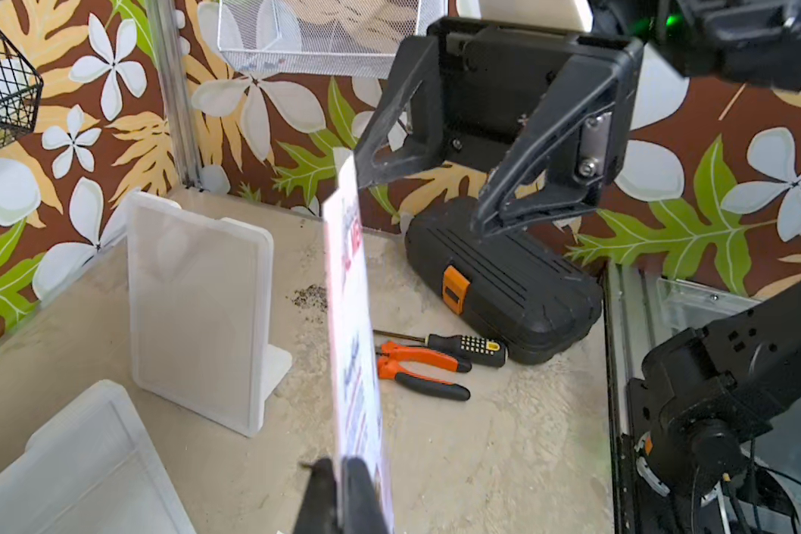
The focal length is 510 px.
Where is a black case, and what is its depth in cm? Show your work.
Pixel: (529, 304)
Edges: (416, 216), (580, 338)
Size in the image = √((580 − 416)² + (338 − 216)²) = 204 px
Actual size ≈ 25.4 cm
Distance from the camera = focal length × actual size / size in the image = 510 × 25.4 / 204 = 63.5 cm
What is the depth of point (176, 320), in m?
0.537
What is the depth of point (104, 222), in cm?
81.5
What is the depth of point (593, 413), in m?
0.565
